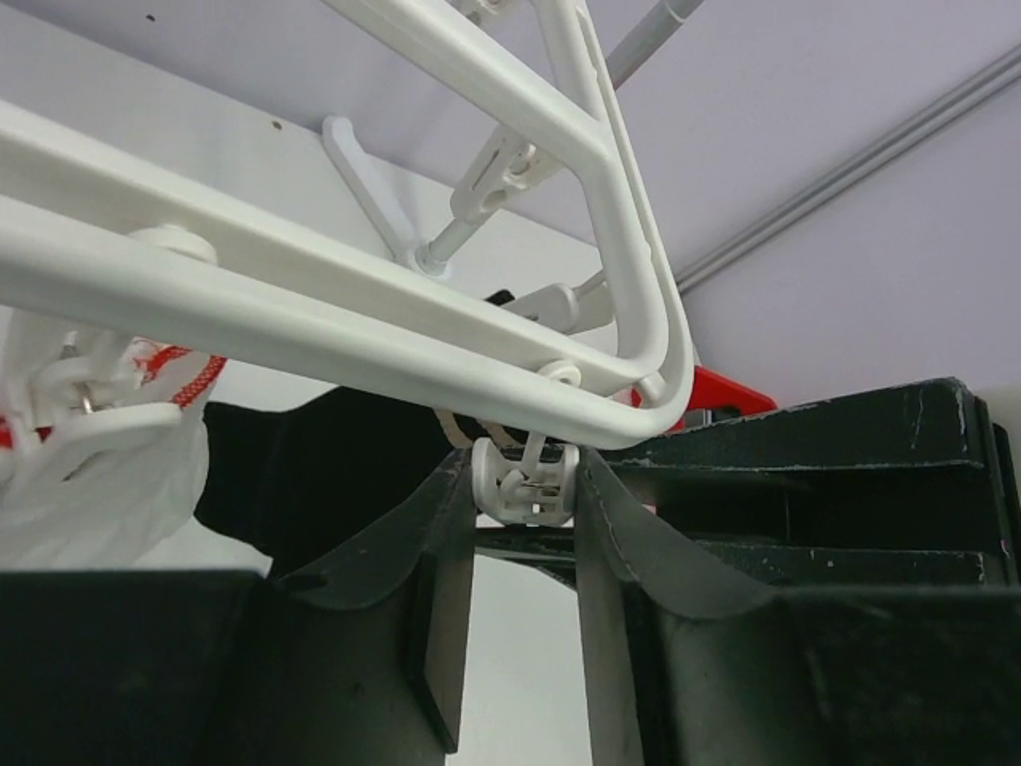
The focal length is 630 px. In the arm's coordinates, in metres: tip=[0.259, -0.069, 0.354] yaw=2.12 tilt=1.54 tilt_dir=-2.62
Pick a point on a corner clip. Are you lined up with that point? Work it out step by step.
Corner clip: pixel (524, 476)
Where the gripper would land if it went straight down: (522, 464)
Offset right in the image ≈ 0.000 m
Offset up in the image ≈ -0.004 m
Image right, in the arm's axes = (cos(yaw), sin(yaw)) = (cos(2.12), sin(2.12)) = (-0.522, 0.853)
Image up, in the arm's axes = (-sin(yaw), cos(yaw)) = (-0.853, -0.522)
Move = offset right * image right + offset up * image up = 0.000 * (-0.522, 0.853) + (-0.004) * (-0.853, -0.522) = (0.003, 0.002) m
New position = tip + move = (0.259, -0.069) + (0.003, 0.002) = (0.262, -0.067) m
Distance to move = sqrt(0.003^2 + 0.002^2) = 0.004 m
Lined up (within 0.02 m)? 0.004 < 0.02, so yes
